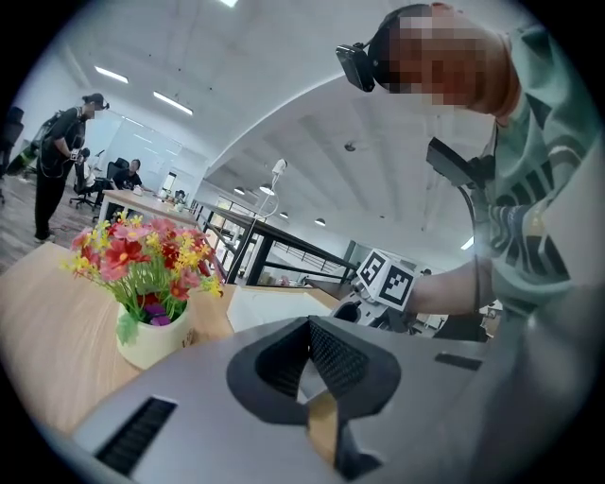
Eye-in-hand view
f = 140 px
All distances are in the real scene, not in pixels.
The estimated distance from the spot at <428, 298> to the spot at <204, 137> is 5.69 metres.
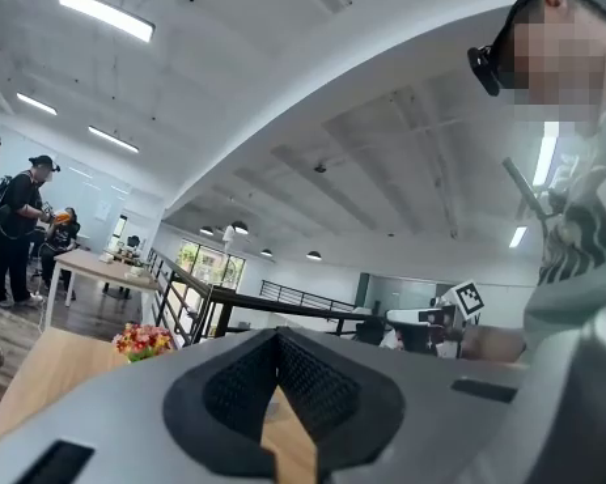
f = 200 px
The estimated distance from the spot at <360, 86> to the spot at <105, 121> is 5.82 metres.
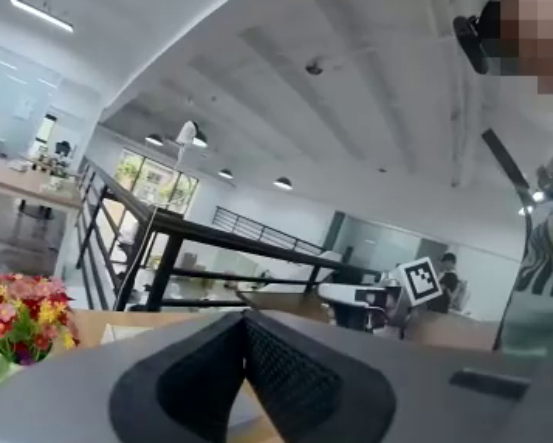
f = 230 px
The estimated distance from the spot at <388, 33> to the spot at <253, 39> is 1.88 metres.
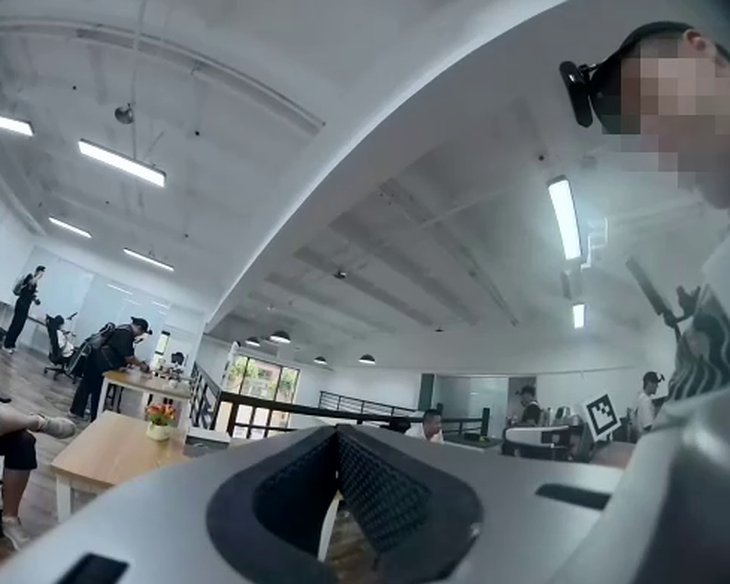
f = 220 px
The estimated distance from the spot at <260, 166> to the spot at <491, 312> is 5.62 metres.
